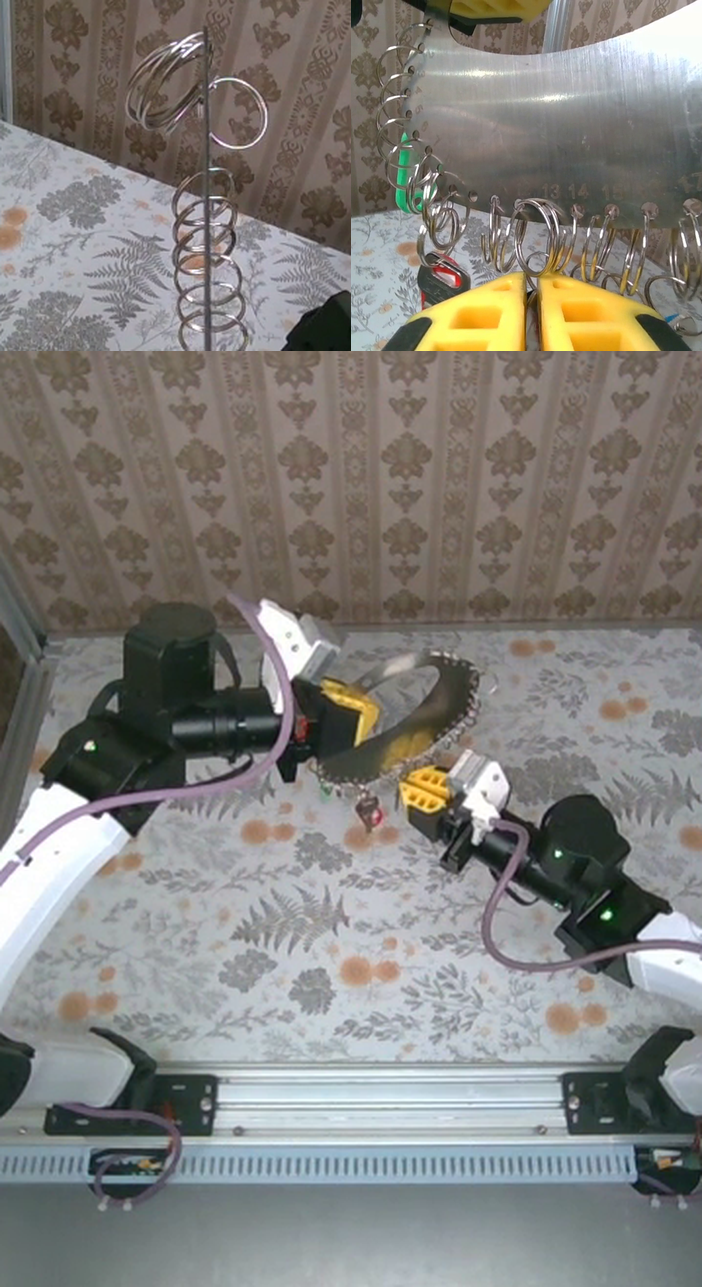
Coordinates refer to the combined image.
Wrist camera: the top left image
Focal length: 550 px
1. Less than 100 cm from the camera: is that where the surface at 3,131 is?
yep
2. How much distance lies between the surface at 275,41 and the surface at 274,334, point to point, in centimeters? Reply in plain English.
The vector from the surface at 275,41 to the surface at 274,334 has a length of 36.0 cm.
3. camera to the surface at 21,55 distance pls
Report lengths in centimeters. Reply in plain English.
In this image, the depth of the surface at 21,55 is roughly 86.1 cm.
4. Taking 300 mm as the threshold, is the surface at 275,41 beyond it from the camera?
yep
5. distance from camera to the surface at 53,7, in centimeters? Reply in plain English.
From where the picture was taken, the surface at 53,7 is about 79.8 cm away.
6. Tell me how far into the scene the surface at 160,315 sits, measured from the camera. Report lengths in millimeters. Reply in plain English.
The surface at 160,315 sits 604 mm from the camera.
